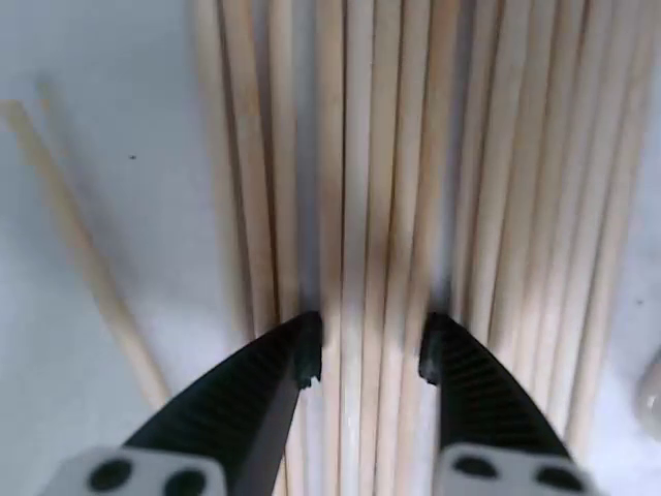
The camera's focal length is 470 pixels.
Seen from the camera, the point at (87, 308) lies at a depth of 5.2 in.
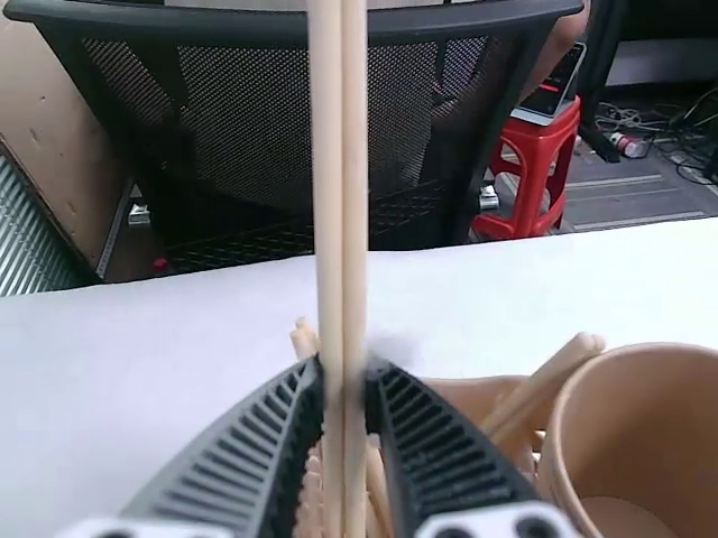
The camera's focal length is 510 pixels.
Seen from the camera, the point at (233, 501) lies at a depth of 3.2 in.
